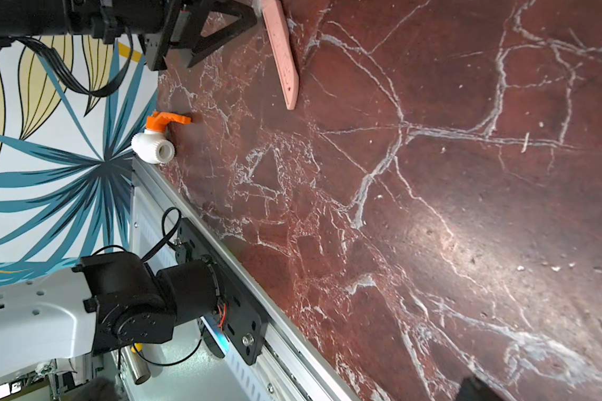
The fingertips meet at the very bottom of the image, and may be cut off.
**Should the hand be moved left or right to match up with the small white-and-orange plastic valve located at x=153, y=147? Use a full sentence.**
To center on the small white-and-orange plastic valve located at x=153, y=147, the arm must translate left.

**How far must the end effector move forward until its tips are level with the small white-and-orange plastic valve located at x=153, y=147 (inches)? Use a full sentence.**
In the gripper's forward direction, the gap from the tips to the small white-and-orange plastic valve located at x=153, y=147 measures 15 inches.

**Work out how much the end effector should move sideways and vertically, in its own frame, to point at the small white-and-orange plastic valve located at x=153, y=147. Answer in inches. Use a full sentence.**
It's 7 inches to the left and 3 inches down in the gripper's frame.

